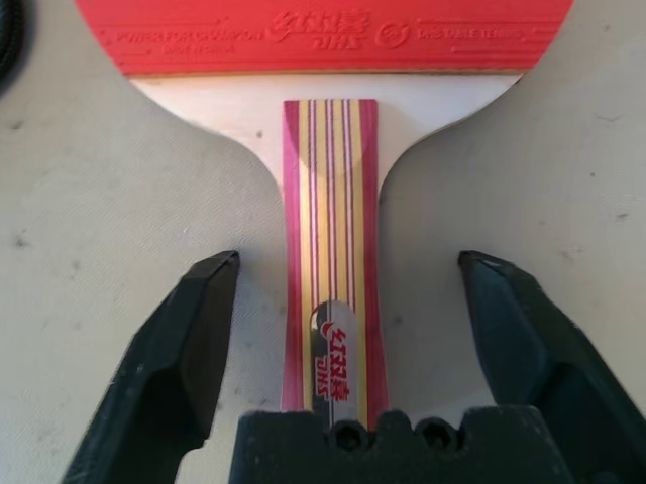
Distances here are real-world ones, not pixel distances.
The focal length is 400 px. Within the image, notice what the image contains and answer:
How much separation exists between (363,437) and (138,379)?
42mm

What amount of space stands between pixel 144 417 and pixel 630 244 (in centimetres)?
15.1

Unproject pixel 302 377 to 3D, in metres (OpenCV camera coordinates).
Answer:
(-0.004, 0.038, 0.111)

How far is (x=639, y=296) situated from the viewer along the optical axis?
0.130 m

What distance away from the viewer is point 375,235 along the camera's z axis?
116 millimetres

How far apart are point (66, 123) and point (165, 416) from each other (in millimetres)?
109

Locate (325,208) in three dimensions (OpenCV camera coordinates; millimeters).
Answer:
(2, -9, 112)

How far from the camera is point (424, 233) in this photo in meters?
0.132

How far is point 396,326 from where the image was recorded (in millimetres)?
131

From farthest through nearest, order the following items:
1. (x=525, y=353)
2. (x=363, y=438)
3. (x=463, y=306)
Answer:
(x=463, y=306), (x=525, y=353), (x=363, y=438)

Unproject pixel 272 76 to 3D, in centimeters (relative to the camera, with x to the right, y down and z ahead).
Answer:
(-1.3, -4.7, 11.2)

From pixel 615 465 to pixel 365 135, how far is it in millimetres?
89

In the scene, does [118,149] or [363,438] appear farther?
[118,149]

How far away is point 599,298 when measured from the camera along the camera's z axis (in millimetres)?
130

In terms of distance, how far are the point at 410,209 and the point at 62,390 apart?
0.437 ft

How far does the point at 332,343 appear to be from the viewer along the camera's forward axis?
10.9cm

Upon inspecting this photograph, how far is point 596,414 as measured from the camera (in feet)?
0.230

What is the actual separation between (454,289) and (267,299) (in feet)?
0.203

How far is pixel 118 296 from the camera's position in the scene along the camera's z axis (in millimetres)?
134

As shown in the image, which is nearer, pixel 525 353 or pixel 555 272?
pixel 525 353

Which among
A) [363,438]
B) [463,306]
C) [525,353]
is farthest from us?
[463,306]

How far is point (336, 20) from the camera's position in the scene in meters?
0.107
